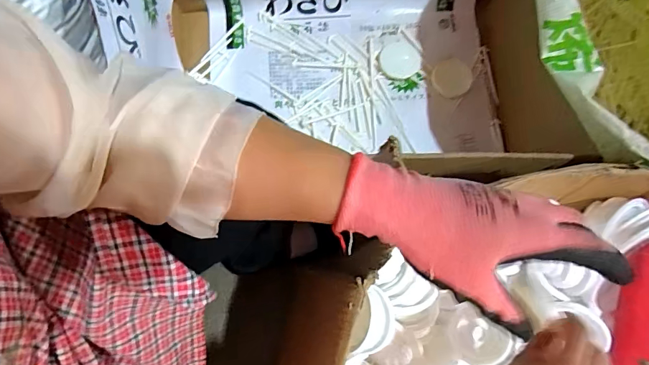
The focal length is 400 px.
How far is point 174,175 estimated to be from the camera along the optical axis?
0.258 metres

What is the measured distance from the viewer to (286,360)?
0.484 meters

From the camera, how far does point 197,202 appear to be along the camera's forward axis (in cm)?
26.5

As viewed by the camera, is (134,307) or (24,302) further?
(134,307)

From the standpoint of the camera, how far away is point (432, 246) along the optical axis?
228 mm

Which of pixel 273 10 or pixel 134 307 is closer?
pixel 134 307

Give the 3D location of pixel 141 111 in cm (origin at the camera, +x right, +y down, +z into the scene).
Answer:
(-11.5, -4.5, 25.2)

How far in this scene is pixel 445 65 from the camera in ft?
2.756

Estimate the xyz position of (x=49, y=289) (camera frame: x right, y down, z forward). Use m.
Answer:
(-0.234, 0.091, 0.342)

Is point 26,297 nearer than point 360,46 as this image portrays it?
Yes

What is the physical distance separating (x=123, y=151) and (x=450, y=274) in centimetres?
21.4

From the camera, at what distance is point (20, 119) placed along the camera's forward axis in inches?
8.34

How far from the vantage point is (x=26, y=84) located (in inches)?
8.27

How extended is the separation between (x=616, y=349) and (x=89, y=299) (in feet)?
1.823

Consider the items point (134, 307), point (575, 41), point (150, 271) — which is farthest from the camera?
point (575, 41)

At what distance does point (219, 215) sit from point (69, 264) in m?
0.172

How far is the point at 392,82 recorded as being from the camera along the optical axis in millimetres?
833

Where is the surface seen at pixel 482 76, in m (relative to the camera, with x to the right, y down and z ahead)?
(0.325, -0.218, 0.827)

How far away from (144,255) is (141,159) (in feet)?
0.354

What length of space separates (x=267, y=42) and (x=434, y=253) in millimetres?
727

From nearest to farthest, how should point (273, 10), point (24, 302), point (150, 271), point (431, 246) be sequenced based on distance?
point (431, 246) → point (24, 302) → point (150, 271) → point (273, 10)

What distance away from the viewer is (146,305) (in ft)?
1.291

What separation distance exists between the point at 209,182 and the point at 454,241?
0.154 meters
